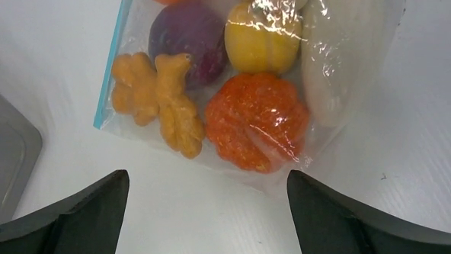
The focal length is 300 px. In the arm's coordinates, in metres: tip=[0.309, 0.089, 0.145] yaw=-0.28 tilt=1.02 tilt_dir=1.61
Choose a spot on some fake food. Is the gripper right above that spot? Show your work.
Fake food: pixel (257, 119)
Spot straight below the gripper: (261, 171)
Error right in the image ≈ 0.004 m
Error up in the image ≈ 0.038 m
Image right, in the arm's axes = (cos(yaw), sin(yaw)) = (cos(-0.28), sin(-0.28)) = (0.961, -0.276)
Image up, in the arm's axes = (-sin(yaw), cos(yaw)) = (0.276, 0.961)
Move = error right × image right + error up × image up = 0.004 × (0.961, -0.276) + 0.038 × (0.276, 0.961) = (0.014, 0.035) m
Target = tip + move = (0.309, 0.089) + (0.014, 0.035) = (0.323, 0.124) m
Length of the move = √(0.014² + 0.035²) = 0.038 m
Lined up (within 0.02 m)? 0.038 ≥ 0.02, so no
